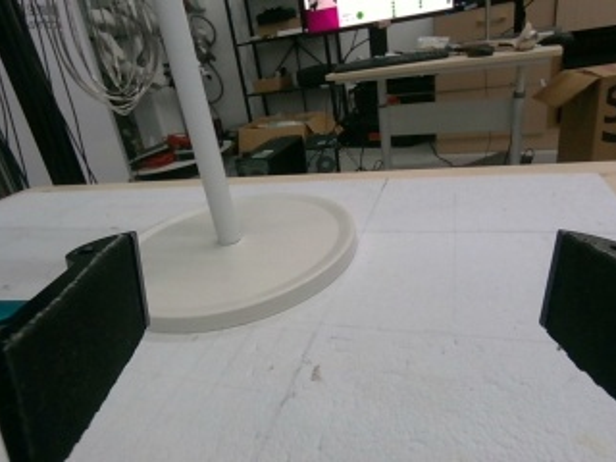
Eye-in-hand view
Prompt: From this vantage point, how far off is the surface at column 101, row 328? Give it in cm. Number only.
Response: 7.0

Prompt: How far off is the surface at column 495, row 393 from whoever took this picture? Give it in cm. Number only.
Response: 18.7

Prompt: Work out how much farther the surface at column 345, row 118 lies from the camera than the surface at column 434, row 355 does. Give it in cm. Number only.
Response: 266.5

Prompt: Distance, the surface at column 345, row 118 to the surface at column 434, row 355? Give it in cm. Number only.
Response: 280.0

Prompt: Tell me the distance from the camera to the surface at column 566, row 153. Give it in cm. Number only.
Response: 165.5

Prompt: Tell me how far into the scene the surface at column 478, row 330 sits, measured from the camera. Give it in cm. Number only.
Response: 22.6

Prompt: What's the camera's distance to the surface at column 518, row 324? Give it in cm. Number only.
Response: 22.6

